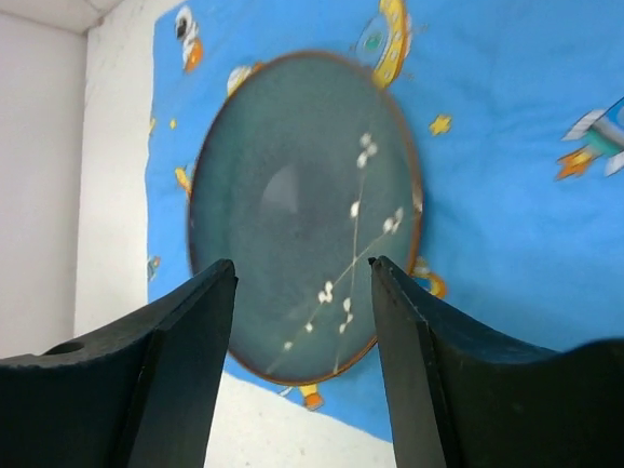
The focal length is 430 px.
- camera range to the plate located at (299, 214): 11.7 in
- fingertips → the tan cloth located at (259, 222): can't see any tan cloth
